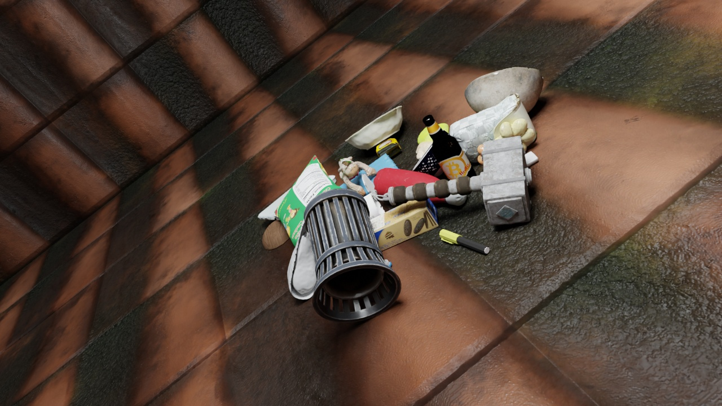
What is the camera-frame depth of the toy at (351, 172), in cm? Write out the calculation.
Edge pixels: (341, 158), (374, 175)
Actual size across the line of sight ≈ 9.3 cm
Apparent size = sqrt((374 - 341)^2 + (175 - 158)^2) = 37 px
Focal length ≈ 520 px
Depth = focal length * actual size / apparent size = 520 * 9.3 / 37 = 130.7 cm
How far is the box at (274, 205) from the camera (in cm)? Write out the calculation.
Edge pixels: (259, 219), (332, 174)
Actual size across the line of sight ≈ 25.0 cm
Apparent size = sqrt((332 - 259)^2 + (219 - 174)^2) = 86 px
Depth = focal length * actual size / apparent size = 520 * 25.0 / 86 = 151.2 cm
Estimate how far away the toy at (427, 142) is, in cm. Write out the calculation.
Edge pixels: (415, 157), (448, 125)
Actual size across the line of sight ≈ 11.8 cm
Apparent size = sqrt((448 - 415)^2 + (157 - 125)^2) = 46 px
Depth = focal length * actual size / apparent size = 520 * 11.8 / 46 = 133.4 cm
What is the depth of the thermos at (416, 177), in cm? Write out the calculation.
Edge pixels: (372, 181), (466, 195)
Actual size across the line of sight ≈ 21.5 cm
Apparent size = sqrt((466 - 372)^2 + (195 - 181)^2) = 95 px
Depth = focal length * actual size / apparent size = 520 * 21.5 / 95 = 117.7 cm
